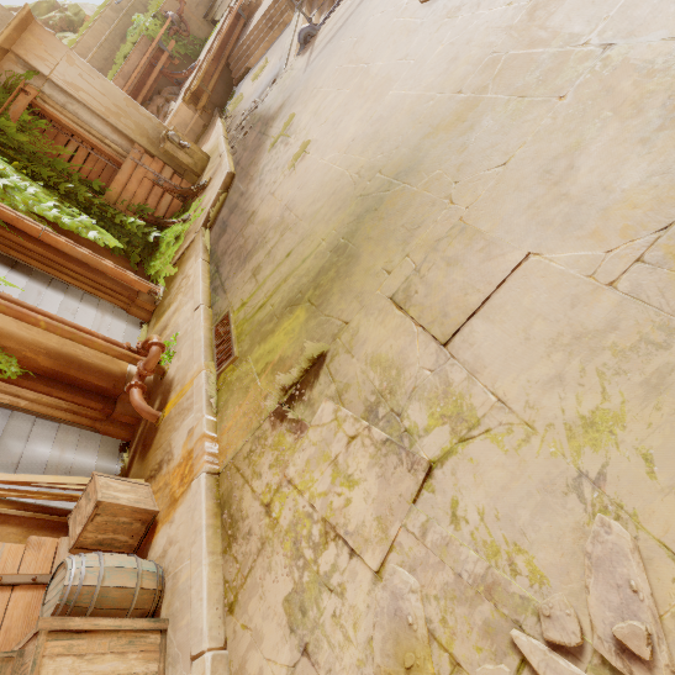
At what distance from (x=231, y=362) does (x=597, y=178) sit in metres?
4.03

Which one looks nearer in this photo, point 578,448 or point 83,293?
point 578,448

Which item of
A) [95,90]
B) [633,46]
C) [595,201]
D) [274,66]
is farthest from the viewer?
[274,66]

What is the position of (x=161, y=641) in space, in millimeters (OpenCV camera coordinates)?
(-1464, 2508, 3219)

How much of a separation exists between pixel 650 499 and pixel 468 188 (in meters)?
2.56

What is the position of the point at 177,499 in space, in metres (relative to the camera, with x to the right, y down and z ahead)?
(-1.70, 1.71, 4.12)

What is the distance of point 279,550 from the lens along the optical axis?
120 inches

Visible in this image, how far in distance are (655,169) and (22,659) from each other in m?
5.24

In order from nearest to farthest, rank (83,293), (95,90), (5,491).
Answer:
(5,491) < (83,293) < (95,90)

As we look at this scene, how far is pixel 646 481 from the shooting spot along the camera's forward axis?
178 centimetres

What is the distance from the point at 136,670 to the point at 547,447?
3.41 metres

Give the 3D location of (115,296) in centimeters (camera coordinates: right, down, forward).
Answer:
(-435, -80, 755)

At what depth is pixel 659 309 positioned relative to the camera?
2034 mm

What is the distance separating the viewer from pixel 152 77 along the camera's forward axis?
1445 centimetres

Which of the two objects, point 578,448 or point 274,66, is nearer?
point 578,448

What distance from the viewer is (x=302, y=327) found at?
165 inches

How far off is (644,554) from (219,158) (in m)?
10.7

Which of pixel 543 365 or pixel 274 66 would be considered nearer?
pixel 543 365

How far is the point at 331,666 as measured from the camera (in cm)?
237

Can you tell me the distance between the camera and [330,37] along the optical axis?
823 centimetres

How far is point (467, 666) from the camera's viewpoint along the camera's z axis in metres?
1.92

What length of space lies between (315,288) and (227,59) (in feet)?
47.0

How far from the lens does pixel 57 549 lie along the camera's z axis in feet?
13.1
